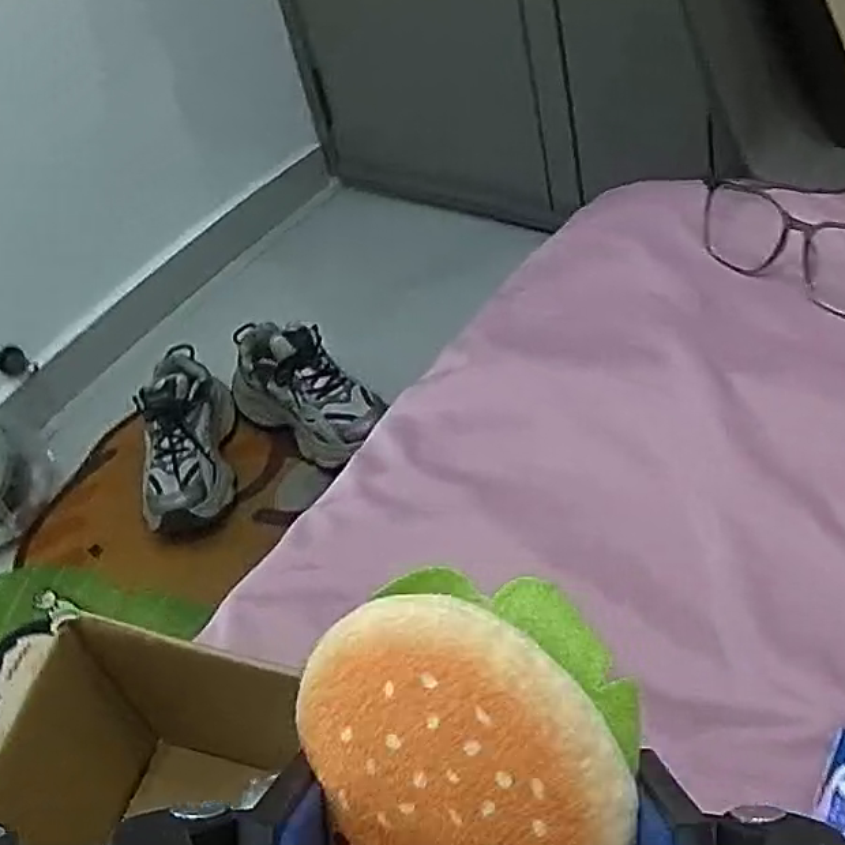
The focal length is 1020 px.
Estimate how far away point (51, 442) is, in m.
1.33
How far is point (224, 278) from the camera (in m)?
1.53
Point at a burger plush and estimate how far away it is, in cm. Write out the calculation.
Location: (469, 732)
Opposite edges: (318, 775), (633, 775)
Apparent size = 633 − 318 = 315 px
Real size ≈ 3.7 cm
Depth = focal length × real size ÷ apparent size = 1020 × 3.7 ÷ 315 = 12.0 cm
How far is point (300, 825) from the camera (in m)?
0.11
